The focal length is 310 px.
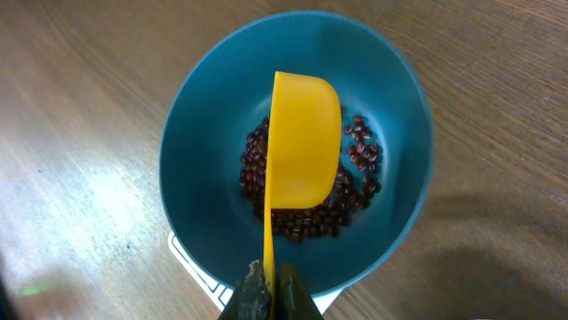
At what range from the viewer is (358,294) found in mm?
245

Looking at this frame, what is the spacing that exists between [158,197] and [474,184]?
0.972ft

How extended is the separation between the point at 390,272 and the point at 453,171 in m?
0.090

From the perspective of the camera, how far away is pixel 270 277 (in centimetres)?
8.2

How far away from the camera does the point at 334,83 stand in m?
0.229

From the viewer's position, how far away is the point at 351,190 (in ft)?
0.727

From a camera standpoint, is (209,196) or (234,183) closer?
(209,196)

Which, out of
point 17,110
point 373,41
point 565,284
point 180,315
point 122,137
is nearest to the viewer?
point 373,41

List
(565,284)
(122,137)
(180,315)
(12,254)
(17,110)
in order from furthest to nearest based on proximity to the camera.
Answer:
(17,110) → (12,254) → (122,137) → (180,315) → (565,284)

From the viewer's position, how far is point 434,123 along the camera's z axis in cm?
24.7

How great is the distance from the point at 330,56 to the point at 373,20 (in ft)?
0.333

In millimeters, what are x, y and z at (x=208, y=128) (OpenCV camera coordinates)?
(-58, -24, 237)

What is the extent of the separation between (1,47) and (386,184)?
663mm

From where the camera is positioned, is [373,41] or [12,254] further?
[12,254]

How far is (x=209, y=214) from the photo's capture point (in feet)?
0.736

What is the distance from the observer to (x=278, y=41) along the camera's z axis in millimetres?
210

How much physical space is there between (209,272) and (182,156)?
8.5 cm

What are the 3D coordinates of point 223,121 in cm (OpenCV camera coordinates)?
(-4.8, -3.0, 24.4)

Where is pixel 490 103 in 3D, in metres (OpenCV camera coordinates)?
(0.154, -0.042, 0.236)

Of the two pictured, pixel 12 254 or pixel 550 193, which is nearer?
pixel 550 193

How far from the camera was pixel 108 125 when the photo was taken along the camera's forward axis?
15.15 inches

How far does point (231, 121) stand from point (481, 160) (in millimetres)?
191

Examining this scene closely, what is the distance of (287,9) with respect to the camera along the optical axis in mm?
316
